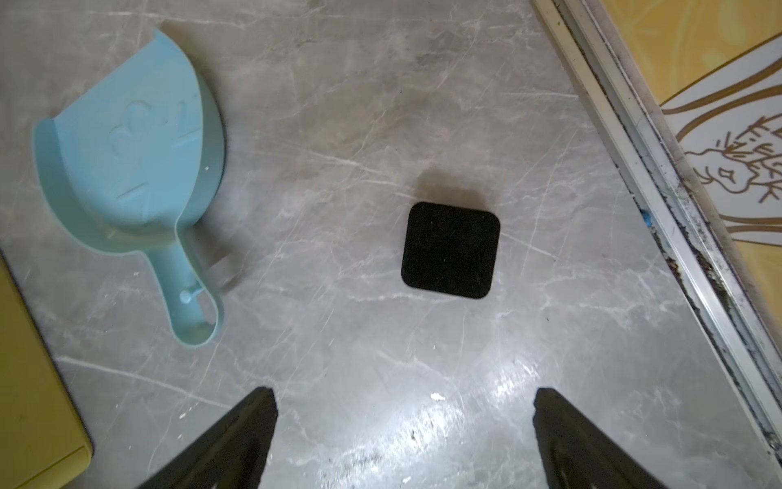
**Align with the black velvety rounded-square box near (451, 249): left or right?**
Right

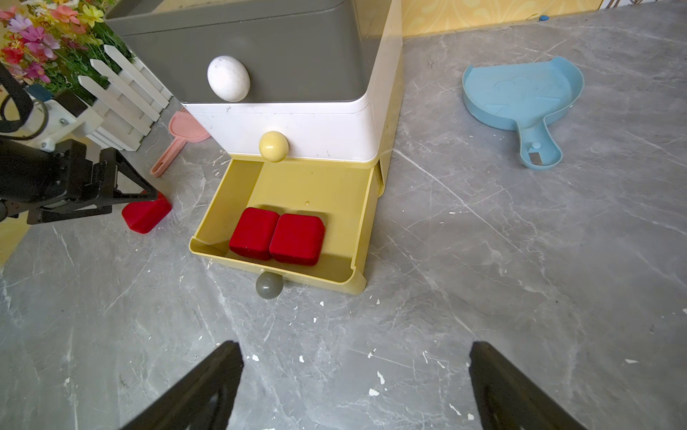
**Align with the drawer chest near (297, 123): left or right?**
Left

